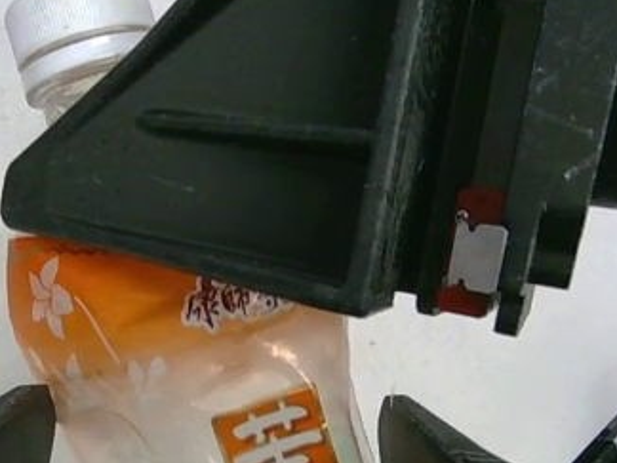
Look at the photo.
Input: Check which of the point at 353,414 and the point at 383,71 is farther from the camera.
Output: The point at 353,414.
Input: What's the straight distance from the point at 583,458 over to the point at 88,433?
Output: Approximately 45.9 centimetres.
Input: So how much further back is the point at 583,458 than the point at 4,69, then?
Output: Approximately 18.9 centimetres.
